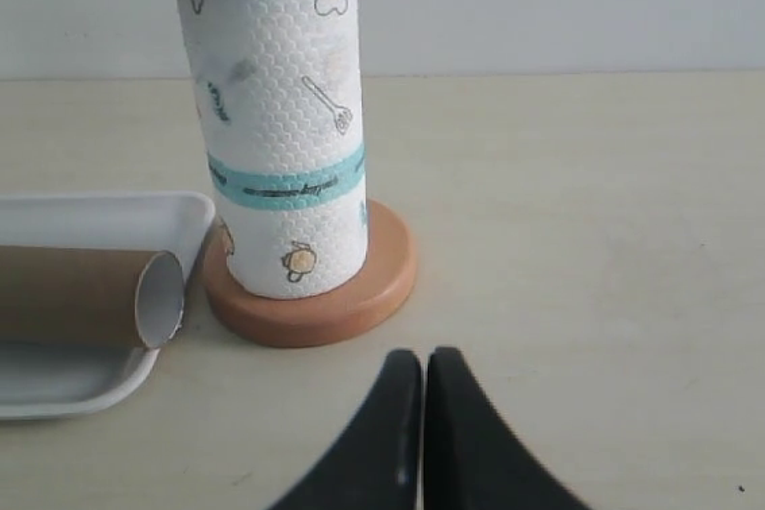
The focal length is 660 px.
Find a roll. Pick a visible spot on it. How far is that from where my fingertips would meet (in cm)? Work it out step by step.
Where the fingertips would meet: at (426, 395), depth ≈ 12.0 cm
Roll: at (267, 10), depth ≈ 26.7 cm
Forward = object depth - fingertip depth = 26.7 - 12.0 = 14.7 cm
Right of the fingertips ≈ -6.4 cm
Down from the fingertips ≈ -11.5 cm
Distance = √(forward² + right² + down²) = √(14.7² + (-6.4)² + (-11.5)²) = 19.7 cm
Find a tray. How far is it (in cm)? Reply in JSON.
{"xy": [46, 381], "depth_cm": 34.7}
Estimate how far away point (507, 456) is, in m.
0.082
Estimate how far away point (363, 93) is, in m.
0.642
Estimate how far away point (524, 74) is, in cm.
67.1
